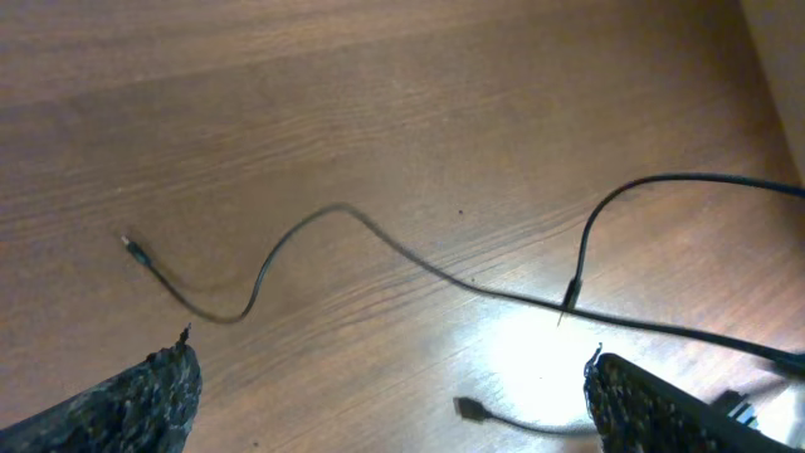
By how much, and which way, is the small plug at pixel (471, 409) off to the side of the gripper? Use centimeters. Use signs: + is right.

7.1

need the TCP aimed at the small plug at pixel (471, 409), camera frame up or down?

down

